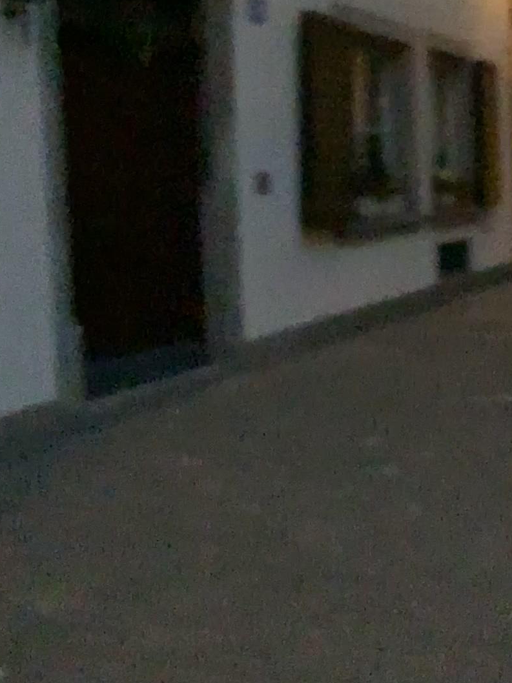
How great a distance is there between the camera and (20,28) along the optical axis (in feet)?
15.2

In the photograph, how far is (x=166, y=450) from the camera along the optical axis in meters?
4.89

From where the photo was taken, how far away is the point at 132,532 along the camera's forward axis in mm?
3888

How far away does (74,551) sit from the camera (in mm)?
3728

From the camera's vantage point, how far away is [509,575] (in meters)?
3.45

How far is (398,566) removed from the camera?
3.54m

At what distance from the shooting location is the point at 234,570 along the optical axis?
3.53 m

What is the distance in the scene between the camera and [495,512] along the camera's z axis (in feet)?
13.2

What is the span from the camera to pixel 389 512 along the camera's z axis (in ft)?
13.3
